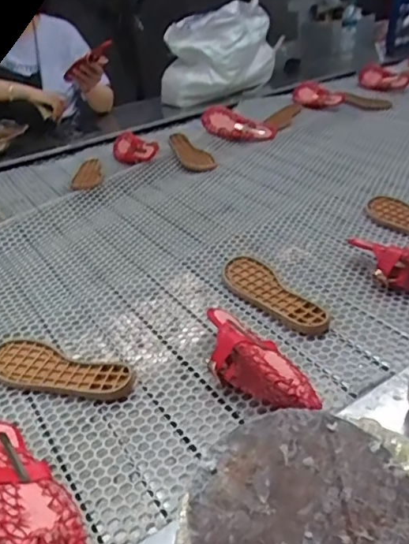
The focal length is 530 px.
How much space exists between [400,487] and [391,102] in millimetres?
1262

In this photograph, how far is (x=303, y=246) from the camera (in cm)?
93.6

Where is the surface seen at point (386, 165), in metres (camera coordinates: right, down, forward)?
(0.423, -0.248, 1.234)

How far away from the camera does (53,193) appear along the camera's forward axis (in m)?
1.187

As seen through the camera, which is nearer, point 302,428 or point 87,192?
point 302,428

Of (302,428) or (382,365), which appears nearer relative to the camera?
(302,428)

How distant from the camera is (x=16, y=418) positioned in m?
0.652

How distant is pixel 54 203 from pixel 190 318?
1.658ft

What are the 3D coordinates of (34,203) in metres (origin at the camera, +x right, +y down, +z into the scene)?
(-0.377, -0.151, 1.152)

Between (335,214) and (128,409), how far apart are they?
0.575m

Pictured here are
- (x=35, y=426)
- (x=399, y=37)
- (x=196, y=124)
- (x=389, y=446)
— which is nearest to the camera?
(x=389, y=446)

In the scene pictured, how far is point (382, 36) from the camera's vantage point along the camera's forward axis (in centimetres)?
178.7

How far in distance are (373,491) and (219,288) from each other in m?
0.446

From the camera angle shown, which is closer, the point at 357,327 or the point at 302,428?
the point at 302,428

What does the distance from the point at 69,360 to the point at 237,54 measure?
111.3 centimetres

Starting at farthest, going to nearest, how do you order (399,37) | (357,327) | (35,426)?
(399,37), (357,327), (35,426)

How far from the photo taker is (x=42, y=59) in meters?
1.452

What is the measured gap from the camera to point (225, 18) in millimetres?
1421

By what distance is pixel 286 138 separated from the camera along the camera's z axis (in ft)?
4.426

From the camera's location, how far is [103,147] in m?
1.373

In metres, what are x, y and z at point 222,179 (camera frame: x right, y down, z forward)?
(0.041, -0.213, 1.207)

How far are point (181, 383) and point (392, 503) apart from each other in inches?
12.33

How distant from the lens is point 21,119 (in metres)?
1.391
